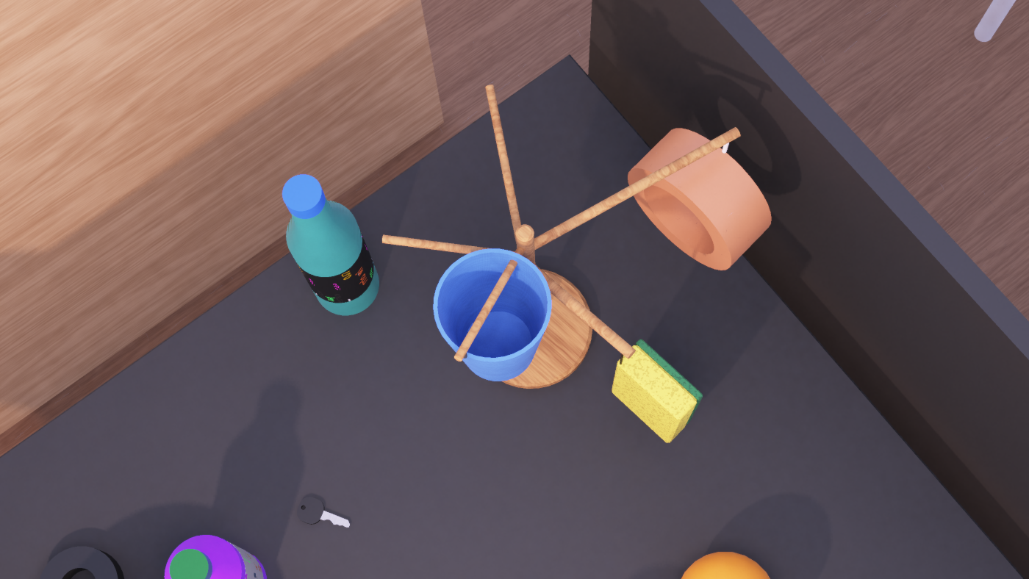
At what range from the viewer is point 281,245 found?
6.652ft

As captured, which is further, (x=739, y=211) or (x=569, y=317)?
(x=569, y=317)

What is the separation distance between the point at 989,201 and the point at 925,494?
966 mm

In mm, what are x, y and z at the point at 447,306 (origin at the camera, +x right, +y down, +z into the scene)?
(-50, 12, 998)

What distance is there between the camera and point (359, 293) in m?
1.192

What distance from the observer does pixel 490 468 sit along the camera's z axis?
46.85 inches

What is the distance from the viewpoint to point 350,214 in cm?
111.0

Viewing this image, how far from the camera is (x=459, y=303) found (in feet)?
3.366

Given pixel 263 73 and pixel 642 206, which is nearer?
pixel 642 206

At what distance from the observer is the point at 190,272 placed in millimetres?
1928

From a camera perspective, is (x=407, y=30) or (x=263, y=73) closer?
(x=263, y=73)

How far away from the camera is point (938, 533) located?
1162 mm

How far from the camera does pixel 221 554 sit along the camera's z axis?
106.2 centimetres

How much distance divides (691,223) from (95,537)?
1.920ft

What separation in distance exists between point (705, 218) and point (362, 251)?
293mm

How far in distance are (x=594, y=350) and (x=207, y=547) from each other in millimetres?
382

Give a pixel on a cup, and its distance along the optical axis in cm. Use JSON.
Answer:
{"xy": [505, 318], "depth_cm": 107.4}

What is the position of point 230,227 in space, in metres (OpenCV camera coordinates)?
(-0.399, -0.087, 1.895)

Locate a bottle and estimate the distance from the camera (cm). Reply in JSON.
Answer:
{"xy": [328, 248], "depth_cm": 108.7}
